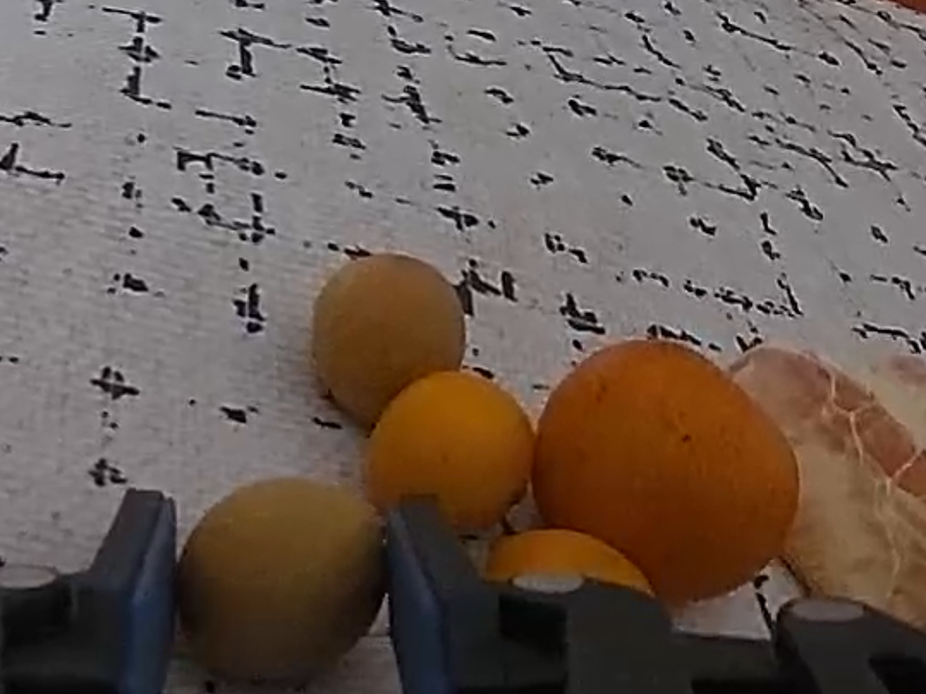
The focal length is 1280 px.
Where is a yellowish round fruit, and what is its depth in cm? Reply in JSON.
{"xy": [449, 437], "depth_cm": 18.4}
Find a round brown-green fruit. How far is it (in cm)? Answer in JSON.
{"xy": [277, 576], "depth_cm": 14.0}
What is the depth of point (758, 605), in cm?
19.9
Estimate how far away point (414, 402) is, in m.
0.187
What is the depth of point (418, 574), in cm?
12.1
